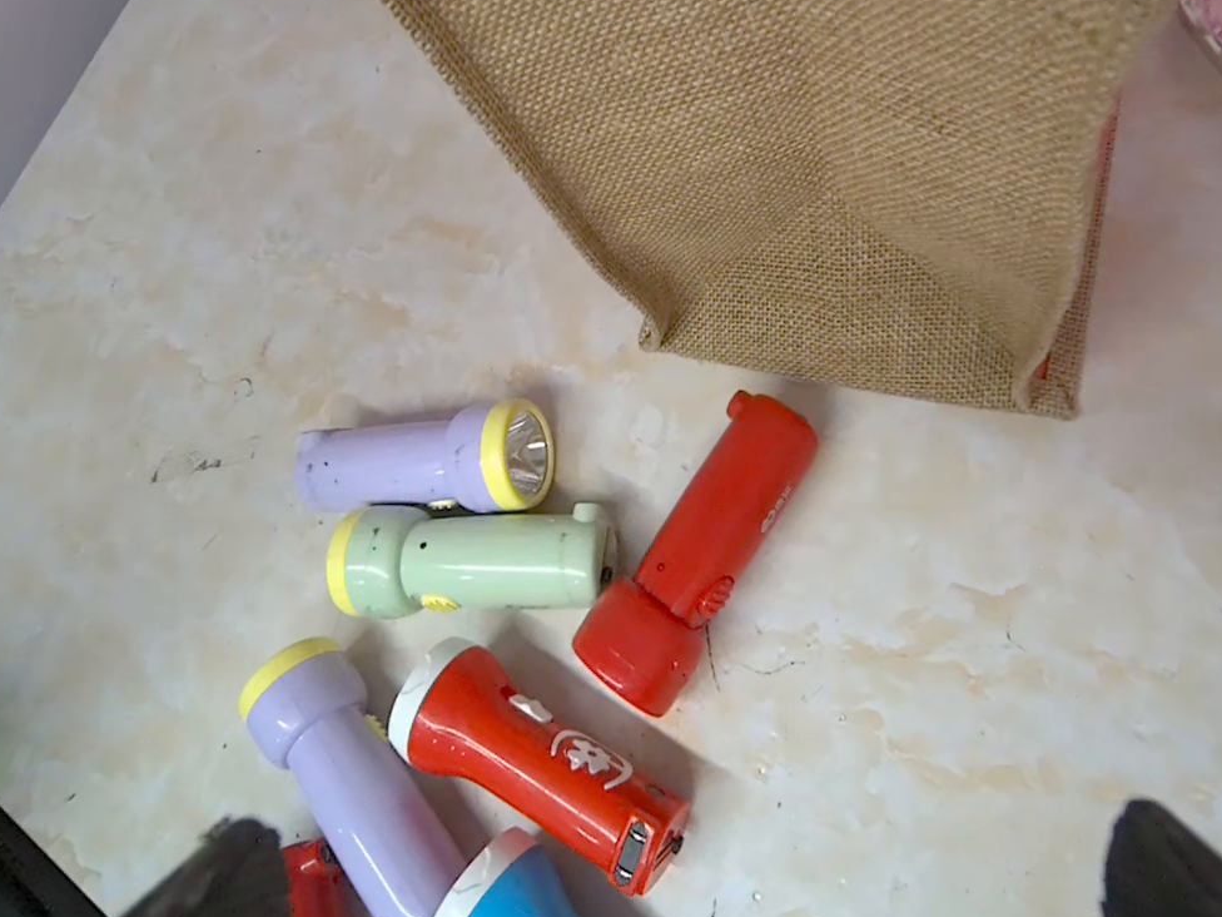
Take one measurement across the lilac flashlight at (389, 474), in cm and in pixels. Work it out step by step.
Real size ≈ 12.2 cm
Opposite edges: (299, 489), (555, 448)
Size in the image = √((555 − 299)² + (489 − 448)²) = 259 px
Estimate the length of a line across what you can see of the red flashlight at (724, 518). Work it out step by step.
Real size ≈ 12.1 cm
Opposite edges: (611, 688), (795, 412)
Size in the image = √((795 − 611)² + (688 − 412)²) = 332 px
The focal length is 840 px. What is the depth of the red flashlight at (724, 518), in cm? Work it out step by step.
Distance from the camera = focal length × real size ÷ size in the image = 840 × 12.1 ÷ 332 = 30.6 cm
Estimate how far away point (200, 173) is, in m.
0.533
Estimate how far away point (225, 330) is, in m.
0.485
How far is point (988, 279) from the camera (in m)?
0.280
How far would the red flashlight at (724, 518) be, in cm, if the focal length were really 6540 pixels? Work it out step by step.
Distance from the camera = focal length × real size ÷ size in the image = 6540 × 12.1 ÷ 332 = 238.4 cm
